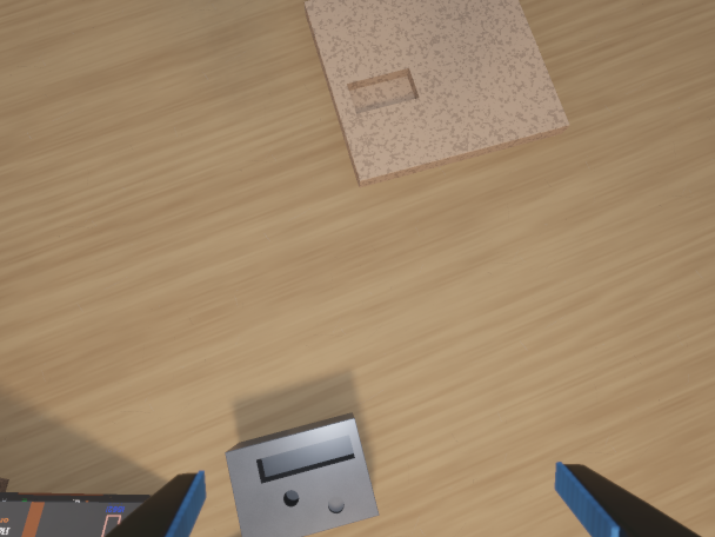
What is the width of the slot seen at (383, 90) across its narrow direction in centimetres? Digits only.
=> 2.8
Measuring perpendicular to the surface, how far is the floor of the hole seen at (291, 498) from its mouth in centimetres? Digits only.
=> 1.7
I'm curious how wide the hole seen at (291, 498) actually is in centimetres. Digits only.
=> 1.0
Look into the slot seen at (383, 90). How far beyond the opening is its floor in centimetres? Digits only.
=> 1.1
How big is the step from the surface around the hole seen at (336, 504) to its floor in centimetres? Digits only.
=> 0.4
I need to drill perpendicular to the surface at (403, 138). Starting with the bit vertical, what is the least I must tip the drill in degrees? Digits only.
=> 0
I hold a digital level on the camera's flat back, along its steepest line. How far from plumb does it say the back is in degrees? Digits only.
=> 77
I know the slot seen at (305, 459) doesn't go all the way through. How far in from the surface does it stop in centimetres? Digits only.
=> 2.0
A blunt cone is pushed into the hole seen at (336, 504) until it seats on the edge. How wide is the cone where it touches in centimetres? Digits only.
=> 1.0
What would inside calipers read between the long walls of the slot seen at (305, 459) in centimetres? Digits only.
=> 1.5
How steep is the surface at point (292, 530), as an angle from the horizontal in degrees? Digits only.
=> 0
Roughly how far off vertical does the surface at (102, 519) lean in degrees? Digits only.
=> 56
